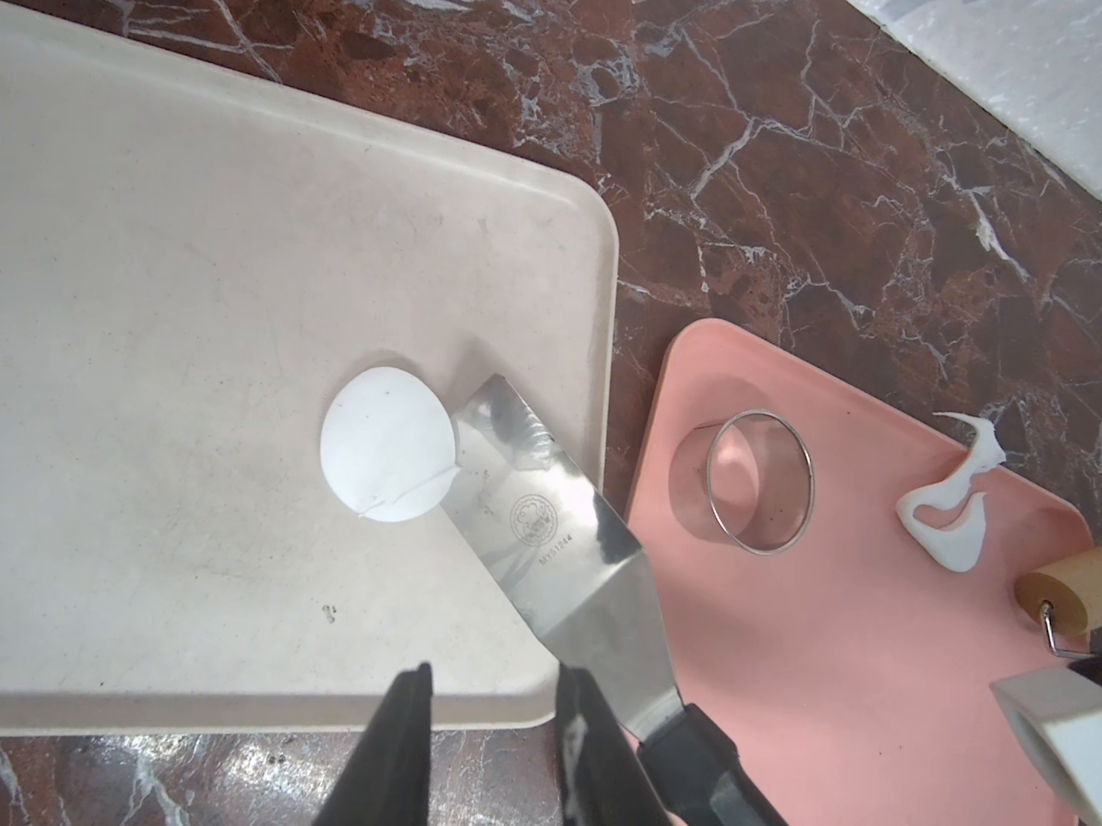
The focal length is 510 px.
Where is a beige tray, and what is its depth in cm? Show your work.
Location: (88, 275)
Opposite edges: (197, 61), (197, 732)
Size in pixels = 732 - 61 = 671 px
Actual size ~ 27.5 cm
Depth = focal length * actual size / size in pixels = 510 * 27.5 / 671 = 20.9 cm
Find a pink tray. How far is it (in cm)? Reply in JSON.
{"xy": [867, 704], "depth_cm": 31.1}
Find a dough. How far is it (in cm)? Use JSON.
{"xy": [953, 546], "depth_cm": 33.8}
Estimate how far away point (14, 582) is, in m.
0.20
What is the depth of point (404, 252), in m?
0.26
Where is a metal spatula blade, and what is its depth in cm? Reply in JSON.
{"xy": [543, 508], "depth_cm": 21.4}
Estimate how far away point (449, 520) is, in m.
0.25
